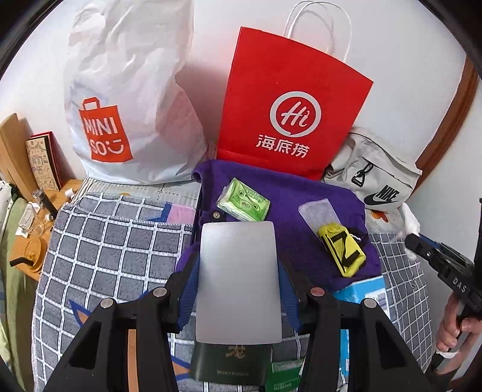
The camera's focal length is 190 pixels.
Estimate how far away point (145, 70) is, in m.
0.14
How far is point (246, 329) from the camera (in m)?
0.09
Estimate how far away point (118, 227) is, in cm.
24.6
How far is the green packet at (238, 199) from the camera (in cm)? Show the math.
Physical size ≈ 8.1 cm
Endpoints: (222, 190), (266, 215)
Size in pixels = √((266 - 222)² + (215 - 190)²) = 51 px
Distance = focal length · physical size / size in pixels = 190 · 8.1 / 51 = 30.2 cm
